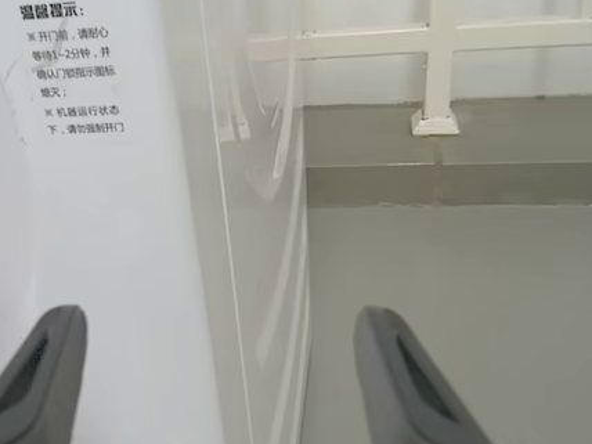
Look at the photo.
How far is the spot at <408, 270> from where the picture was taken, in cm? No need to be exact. 102 centimetres
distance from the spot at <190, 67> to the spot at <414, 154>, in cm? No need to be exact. 97 centimetres
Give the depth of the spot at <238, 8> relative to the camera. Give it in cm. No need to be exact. 34 centimetres
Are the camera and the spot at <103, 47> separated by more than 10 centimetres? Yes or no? yes
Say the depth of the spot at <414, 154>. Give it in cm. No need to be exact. 119 centimetres
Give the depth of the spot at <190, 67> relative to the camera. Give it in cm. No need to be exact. 26 centimetres
